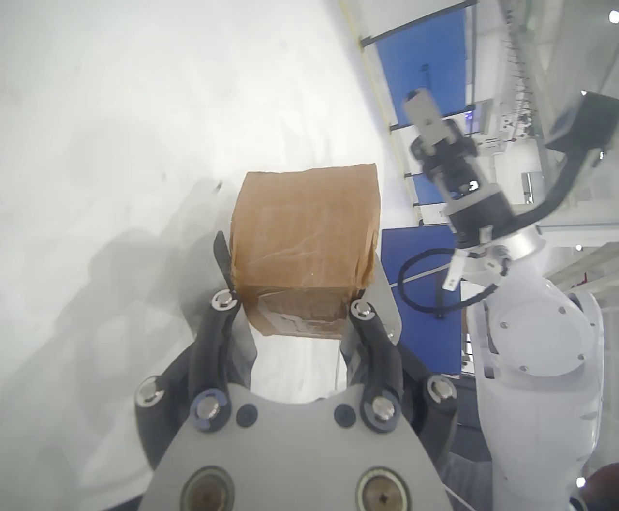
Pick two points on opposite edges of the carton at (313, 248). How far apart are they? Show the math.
Actual span ≈ 7.1 cm
Endpoints: (230, 244), (375, 252)
Apparent span = sqrt((375 - 230)^2 + (252 - 244)^2) = 145 px
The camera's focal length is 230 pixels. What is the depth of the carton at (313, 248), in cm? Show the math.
Depth = focal length * actual span / apparent span = 230 * 7.1 / 145 = 11.3 cm
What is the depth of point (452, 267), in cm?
19.4
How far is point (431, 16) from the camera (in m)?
2.175
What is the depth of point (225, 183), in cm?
18.8
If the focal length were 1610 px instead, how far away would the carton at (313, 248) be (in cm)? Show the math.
Depth = focal length * actual span / apparent span = 1610 * 7.1 / 145 = 78.8 cm
